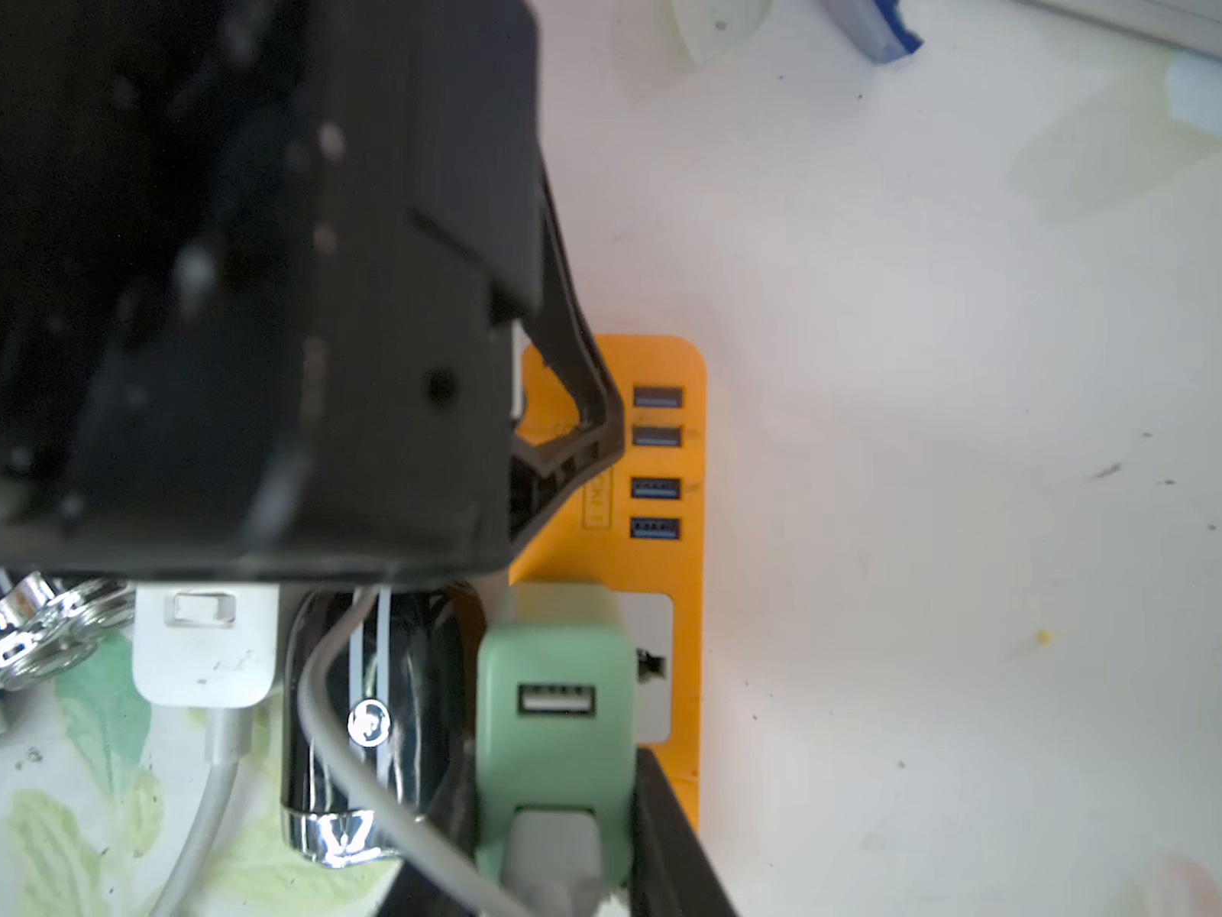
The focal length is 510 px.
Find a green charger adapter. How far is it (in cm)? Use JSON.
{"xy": [554, 659], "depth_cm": 8.2}
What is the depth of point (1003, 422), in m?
0.16
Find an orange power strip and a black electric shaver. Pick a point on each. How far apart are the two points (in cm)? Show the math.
Orange power strip: at (651, 568), depth ≈ 13.0 cm
Black electric shaver: at (372, 713), depth ≈ 13.5 cm
Offset across the image ≈ 8.0 cm
Depth offset = 13.5 − 13.0 = 0.5 cm
Distance = √(offset across the image² + depth offset²) = √(8.0² + 0.5²) = 8.0 cm
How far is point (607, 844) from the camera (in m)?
0.07
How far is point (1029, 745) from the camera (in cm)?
15.5
